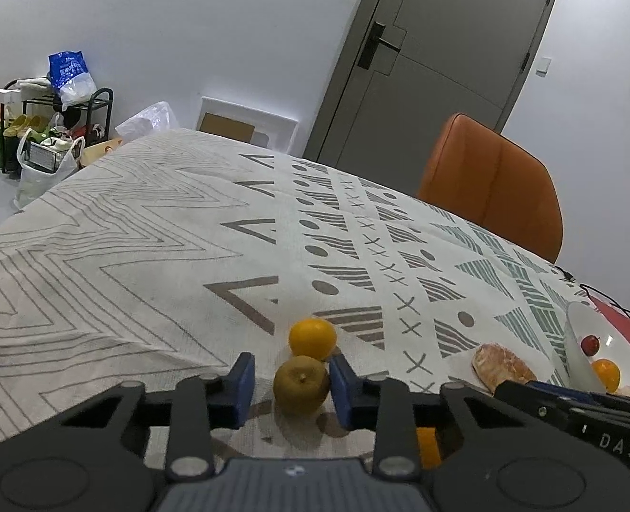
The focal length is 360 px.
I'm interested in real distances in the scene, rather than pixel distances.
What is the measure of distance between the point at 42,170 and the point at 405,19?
5.657ft

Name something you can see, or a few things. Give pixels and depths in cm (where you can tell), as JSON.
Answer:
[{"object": "greenish-brown fruit", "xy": [301, 383], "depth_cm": 14.8}, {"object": "black cable", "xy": [607, 301]}]

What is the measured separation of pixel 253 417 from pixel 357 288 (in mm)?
126

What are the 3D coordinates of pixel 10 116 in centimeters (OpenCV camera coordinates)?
(-159.8, -79.0, 125.0)

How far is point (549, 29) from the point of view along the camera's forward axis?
1218mm

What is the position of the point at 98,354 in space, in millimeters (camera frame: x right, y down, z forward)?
(-99, 44, 136)

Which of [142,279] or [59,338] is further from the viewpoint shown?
[142,279]

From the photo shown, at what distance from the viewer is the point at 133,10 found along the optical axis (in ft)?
3.94

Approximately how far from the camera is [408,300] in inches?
9.91

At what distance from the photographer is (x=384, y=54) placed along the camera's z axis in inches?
55.13

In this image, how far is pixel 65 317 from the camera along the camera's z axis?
0.14 metres

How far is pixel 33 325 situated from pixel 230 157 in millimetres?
300

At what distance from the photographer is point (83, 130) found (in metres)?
1.37

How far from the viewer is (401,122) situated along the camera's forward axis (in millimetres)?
1575

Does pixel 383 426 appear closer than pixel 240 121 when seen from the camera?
Yes

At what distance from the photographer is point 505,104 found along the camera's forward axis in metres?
1.50

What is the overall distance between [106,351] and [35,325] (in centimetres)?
4.2
